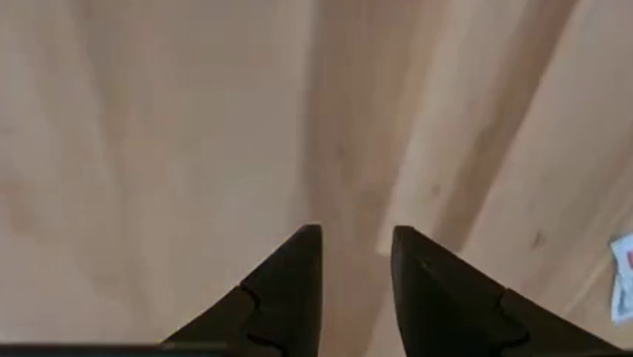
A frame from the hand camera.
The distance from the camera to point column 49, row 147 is 7 inches.
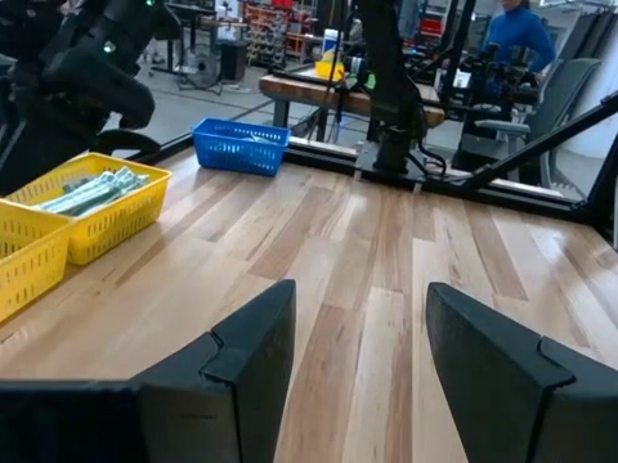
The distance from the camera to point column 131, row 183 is 18 inches.
